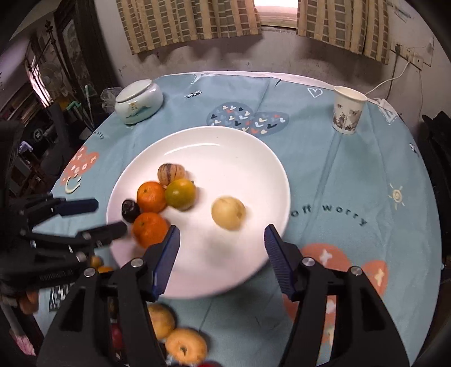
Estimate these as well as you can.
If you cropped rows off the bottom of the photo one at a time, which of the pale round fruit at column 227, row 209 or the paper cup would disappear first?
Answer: the pale round fruit
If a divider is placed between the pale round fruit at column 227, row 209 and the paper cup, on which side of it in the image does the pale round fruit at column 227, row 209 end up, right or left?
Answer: left
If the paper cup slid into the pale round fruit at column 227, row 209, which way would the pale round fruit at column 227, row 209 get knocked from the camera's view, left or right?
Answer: left
